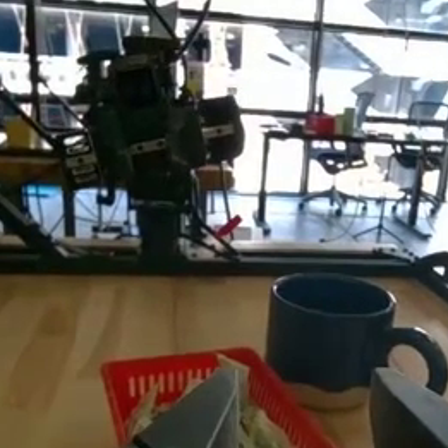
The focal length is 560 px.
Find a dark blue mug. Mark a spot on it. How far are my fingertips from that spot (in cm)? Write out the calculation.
Where the fingertips would meet: pixel (319, 399), depth ≈ 10.9 cm
Dark blue mug: pixel (330, 333), depth ≈ 42.7 cm
Forward = object depth - fingertip depth = 42.7 - 10.9 = 31.8 cm
Right of the fingertips ≈ 3.9 cm
Down from the fingertips ≈ 0.4 cm
Distance = √(forward² + right² + down²) = √(31.8² + 3.9² + 0.4²) = 32.0 cm
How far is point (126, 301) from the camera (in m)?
0.651
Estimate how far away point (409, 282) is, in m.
0.786
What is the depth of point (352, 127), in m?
4.170
